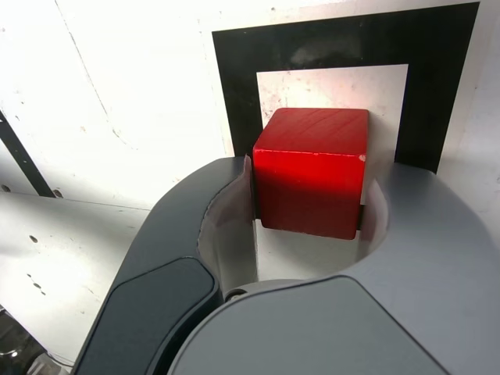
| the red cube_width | 3.9 centimeters |
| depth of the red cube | 10.8 centimeters |
